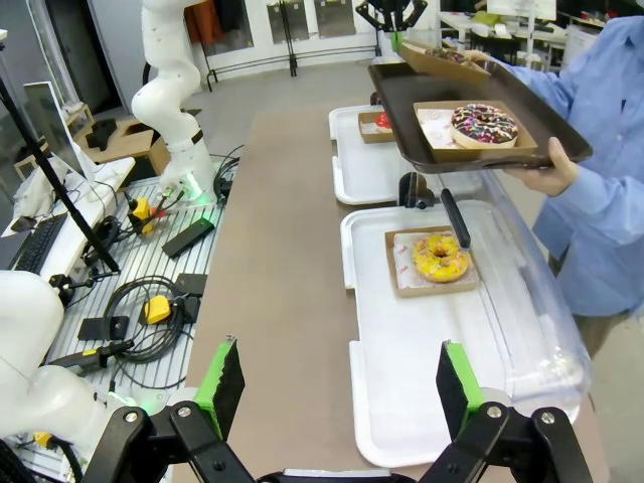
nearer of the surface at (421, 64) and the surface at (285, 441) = The surface at (285, 441)
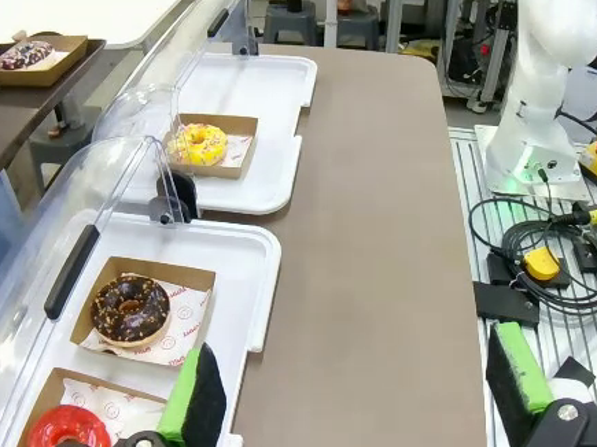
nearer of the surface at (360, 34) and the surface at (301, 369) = The surface at (301, 369)
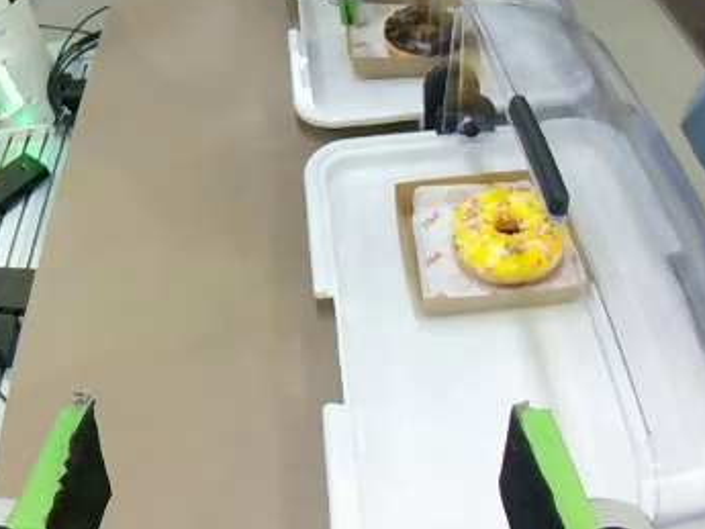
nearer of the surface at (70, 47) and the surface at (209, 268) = The surface at (209, 268)
